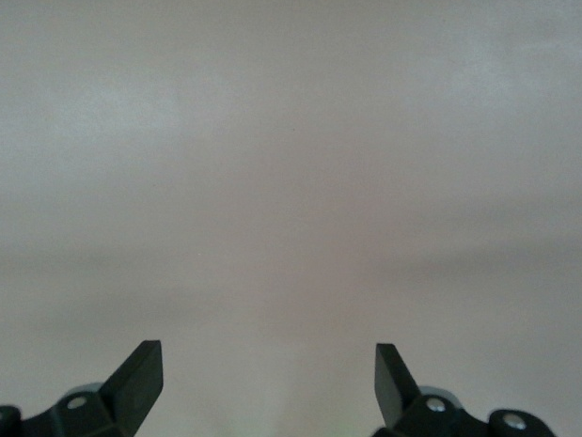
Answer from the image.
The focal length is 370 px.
From the viewpoint of this photo, the spot at 336,161 is 52.3 cm away.
Out of the spot at 517,426 and the spot at 294,345, closest to the camera is the spot at 517,426.
The camera sees the spot at 364,7 at a depth of 47.7 cm.
The real-world distance between the spot at 231,227 and the spot at 517,426 is approximately 48.7 cm.
